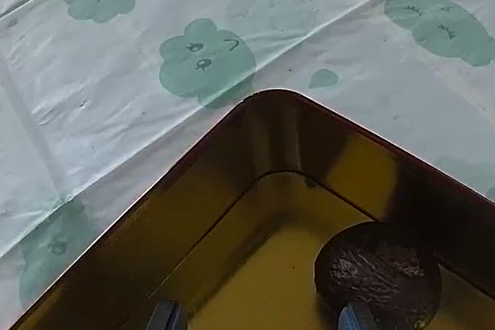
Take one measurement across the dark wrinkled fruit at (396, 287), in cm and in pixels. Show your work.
True size ≈ 3.9 cm
Edge pixels: (323, 246), (437, 310)
Size in the image = √((437 − 323)² + (310 − 246)²) = 131 px
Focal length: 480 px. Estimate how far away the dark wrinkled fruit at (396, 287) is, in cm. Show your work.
Distance from the camera = focal length × true size / size in the image = 480 × 3.9 / 131 = 14.3 cm
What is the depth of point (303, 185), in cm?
17.2
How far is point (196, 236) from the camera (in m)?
0.16
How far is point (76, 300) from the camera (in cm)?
12.4
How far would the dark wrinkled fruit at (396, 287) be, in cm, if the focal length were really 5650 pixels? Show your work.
Distance from the camera = focal length × true size / size in the image = 5650 × 3.9 / 131 = 168.2 cm
